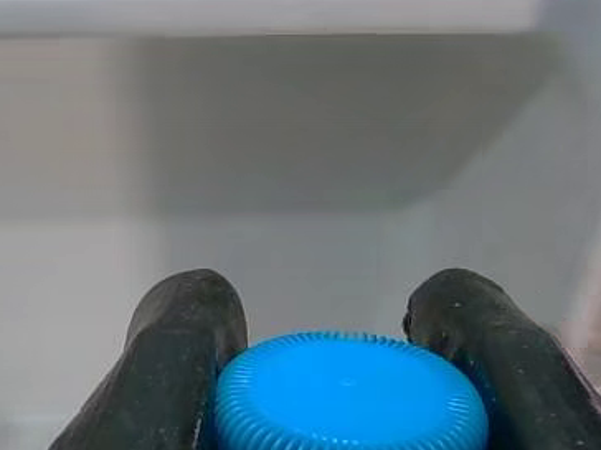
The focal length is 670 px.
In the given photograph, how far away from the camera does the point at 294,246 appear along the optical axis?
0.242 metres

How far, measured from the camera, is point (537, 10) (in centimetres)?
13.5

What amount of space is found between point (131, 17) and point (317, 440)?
9.9 cm

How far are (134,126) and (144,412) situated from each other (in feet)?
0.522

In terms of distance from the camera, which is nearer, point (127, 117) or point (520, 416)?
point (520, 416)

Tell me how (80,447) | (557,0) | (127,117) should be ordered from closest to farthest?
(80,447)
(557,0)
(127,117)

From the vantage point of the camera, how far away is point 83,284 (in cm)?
25.0

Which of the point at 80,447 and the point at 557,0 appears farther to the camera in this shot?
the point at 557,0

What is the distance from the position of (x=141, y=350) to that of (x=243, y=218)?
0.539ft

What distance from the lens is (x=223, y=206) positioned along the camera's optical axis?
23.2cm

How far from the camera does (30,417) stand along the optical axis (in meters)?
0.283

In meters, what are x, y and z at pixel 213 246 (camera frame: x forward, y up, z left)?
(0.243, -0.008, 0.032)

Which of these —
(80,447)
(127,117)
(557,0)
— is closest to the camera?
(80,447)

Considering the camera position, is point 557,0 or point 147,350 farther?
point 557,0

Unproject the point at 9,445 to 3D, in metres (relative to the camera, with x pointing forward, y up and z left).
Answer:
(0.276, -0.097, 0.127)

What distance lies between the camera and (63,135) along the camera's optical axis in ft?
0.679

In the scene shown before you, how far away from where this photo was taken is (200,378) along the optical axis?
0.225 feet

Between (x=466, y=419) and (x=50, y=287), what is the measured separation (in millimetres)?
217

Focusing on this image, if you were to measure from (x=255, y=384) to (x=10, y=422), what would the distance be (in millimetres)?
258

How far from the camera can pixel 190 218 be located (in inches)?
9.25

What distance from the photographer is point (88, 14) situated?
129mm

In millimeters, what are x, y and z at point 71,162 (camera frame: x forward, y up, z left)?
(215, 20, 76)
